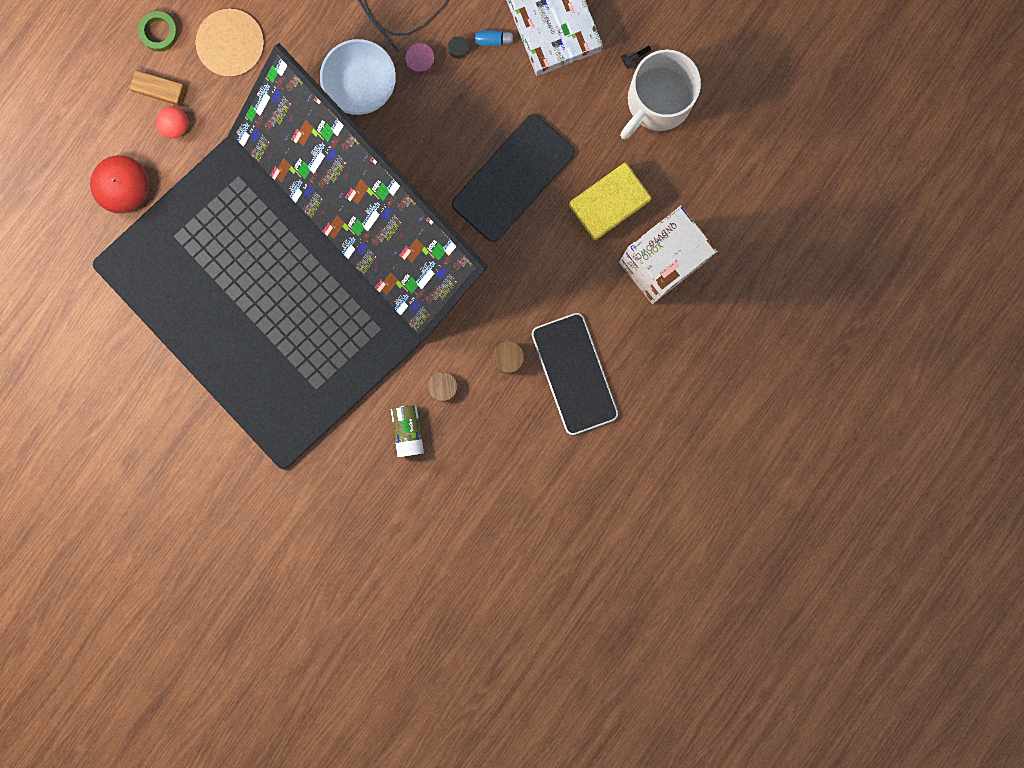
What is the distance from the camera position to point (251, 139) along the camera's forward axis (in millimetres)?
2450

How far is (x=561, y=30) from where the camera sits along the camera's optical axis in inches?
96.84

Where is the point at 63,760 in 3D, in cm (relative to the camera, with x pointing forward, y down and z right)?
(247.2, 47.1, -56.1)

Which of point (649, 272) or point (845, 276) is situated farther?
point (845, 276)

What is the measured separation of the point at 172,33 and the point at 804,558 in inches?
40.52

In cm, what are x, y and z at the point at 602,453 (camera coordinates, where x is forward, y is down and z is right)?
(248.2, 8.7, 11.4)

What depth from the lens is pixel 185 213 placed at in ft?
8.133

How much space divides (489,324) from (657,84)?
369 mm

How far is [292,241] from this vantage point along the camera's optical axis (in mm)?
2477

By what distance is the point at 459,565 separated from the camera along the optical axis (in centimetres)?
247.9

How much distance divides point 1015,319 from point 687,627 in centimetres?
56.5

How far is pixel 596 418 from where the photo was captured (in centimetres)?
247.5

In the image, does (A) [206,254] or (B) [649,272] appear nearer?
(B) [649,272]

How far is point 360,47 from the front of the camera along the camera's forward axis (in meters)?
2.479

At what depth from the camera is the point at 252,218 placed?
2.478 meters

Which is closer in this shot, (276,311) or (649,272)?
(649,272)

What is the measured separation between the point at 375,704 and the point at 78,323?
1.989 ft
